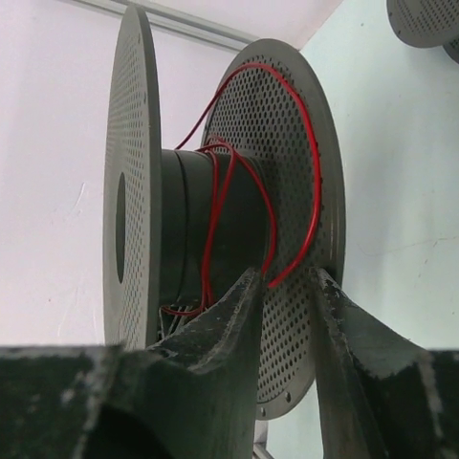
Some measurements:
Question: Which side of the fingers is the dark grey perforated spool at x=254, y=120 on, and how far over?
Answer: Left by 0.016 m

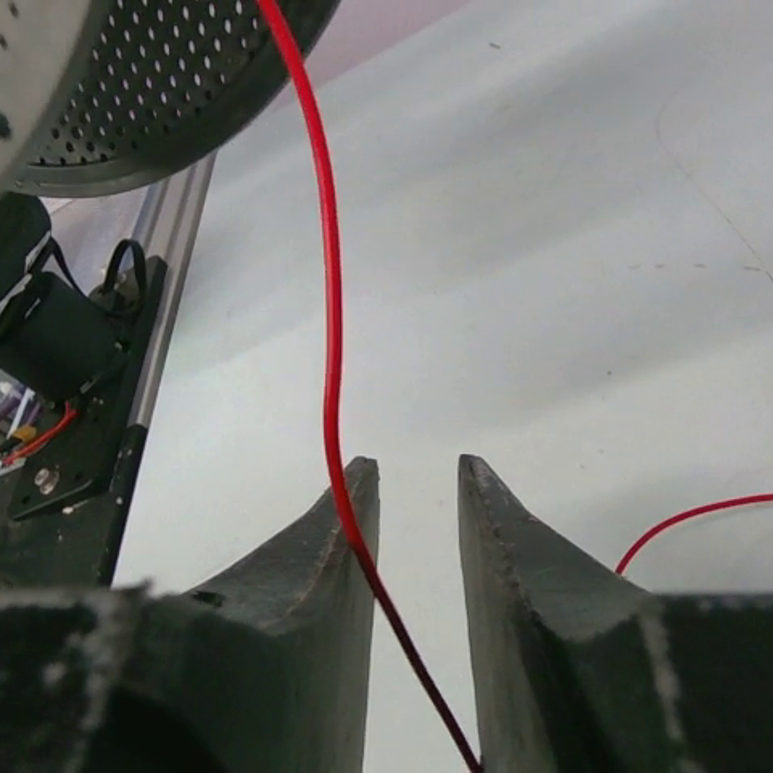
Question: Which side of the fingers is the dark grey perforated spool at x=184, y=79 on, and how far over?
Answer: Left by 0.050 m

